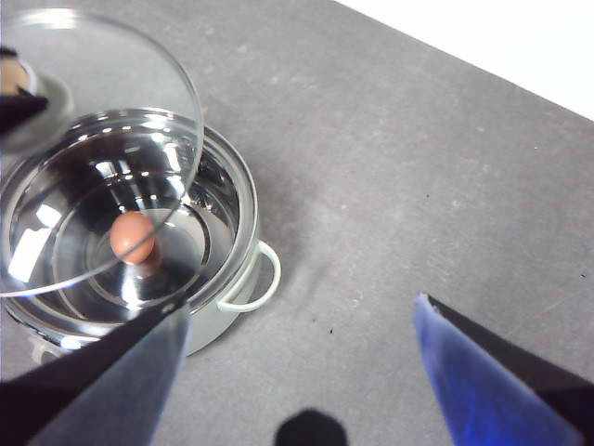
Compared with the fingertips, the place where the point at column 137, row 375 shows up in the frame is lower.
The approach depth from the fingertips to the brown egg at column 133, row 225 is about 27.7 cm.
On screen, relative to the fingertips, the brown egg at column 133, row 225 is higher.
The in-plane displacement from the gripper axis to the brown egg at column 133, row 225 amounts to 17.1 cm left and 8.4 cm down.
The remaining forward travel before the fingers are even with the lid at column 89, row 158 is 31.0 cm.
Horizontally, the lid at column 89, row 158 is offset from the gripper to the left.
